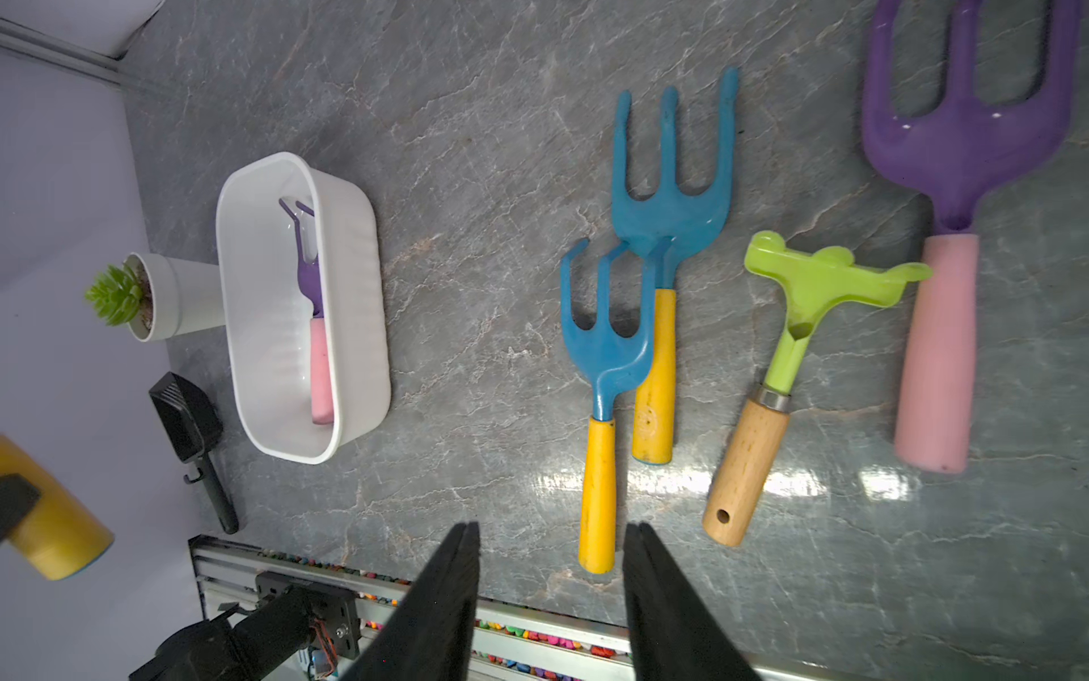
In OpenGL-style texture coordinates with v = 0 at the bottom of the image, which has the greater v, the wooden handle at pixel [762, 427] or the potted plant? the potted plant
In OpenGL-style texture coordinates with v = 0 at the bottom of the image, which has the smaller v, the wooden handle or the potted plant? the wooden handle
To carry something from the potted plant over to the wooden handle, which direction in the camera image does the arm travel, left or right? right
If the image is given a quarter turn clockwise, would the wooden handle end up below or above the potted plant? below
